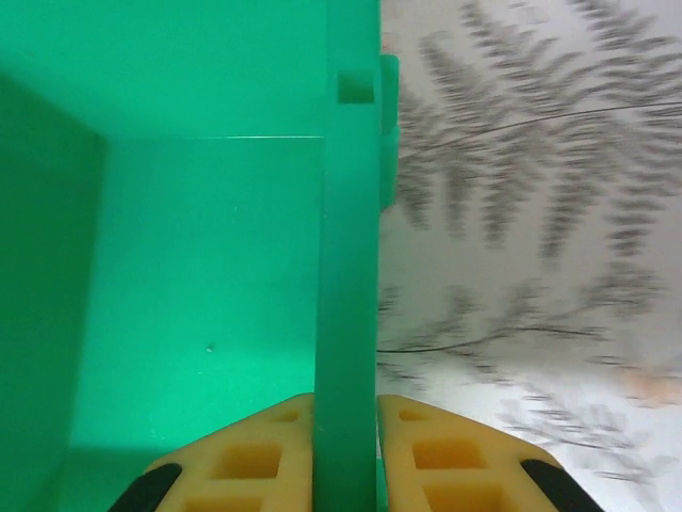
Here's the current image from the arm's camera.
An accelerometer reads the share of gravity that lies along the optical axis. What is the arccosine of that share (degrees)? 16 degrees
